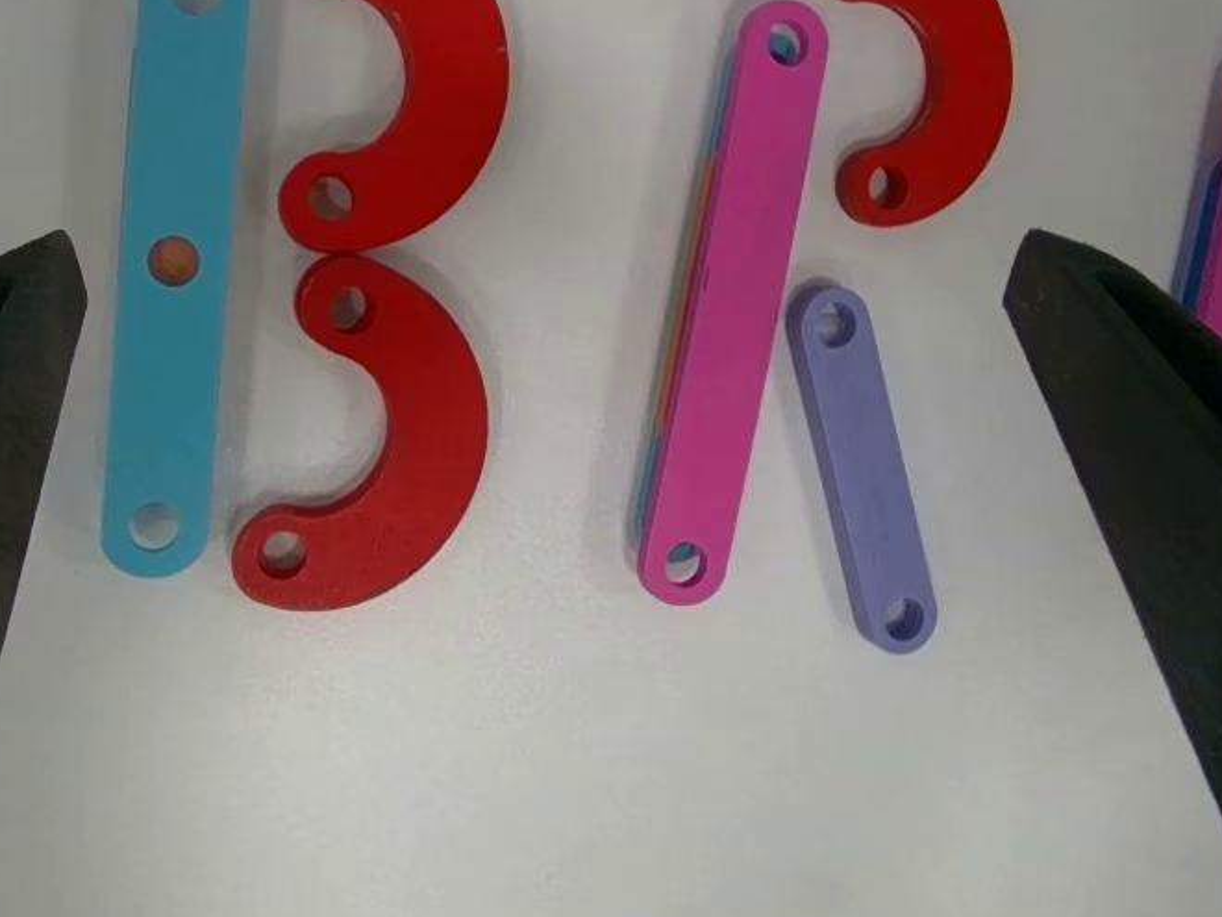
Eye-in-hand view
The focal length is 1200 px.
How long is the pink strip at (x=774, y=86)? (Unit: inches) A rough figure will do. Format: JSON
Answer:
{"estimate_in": 5}
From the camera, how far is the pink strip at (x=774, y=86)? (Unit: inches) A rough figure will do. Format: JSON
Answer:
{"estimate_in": 10}
